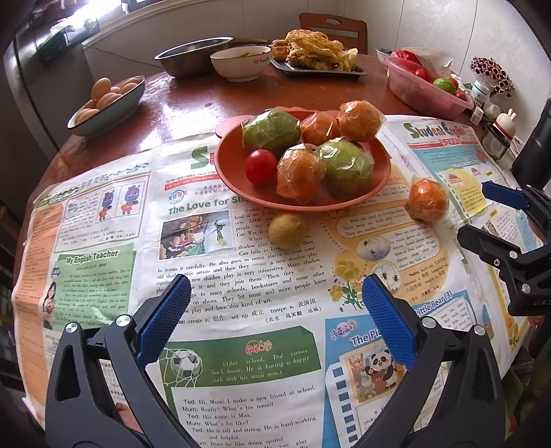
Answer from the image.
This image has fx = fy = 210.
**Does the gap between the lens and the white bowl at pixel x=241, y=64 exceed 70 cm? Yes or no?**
No.

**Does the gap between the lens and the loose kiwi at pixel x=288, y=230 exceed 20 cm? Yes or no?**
No.

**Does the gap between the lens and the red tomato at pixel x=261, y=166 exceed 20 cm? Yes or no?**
No.

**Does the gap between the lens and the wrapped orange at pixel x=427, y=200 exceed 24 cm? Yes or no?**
No.

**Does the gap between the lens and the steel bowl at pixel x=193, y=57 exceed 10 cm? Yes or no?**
Yes.

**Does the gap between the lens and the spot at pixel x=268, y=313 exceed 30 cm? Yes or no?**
No.

